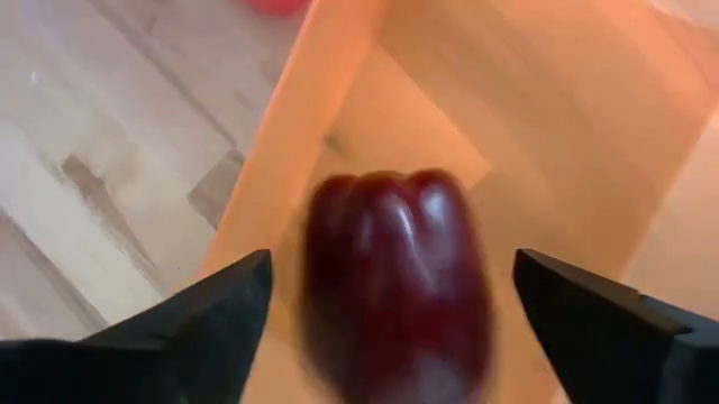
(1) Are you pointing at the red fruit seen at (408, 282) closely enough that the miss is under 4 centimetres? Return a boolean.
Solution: True
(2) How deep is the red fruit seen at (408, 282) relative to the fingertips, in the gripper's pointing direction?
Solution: About 1.5 centimetres.
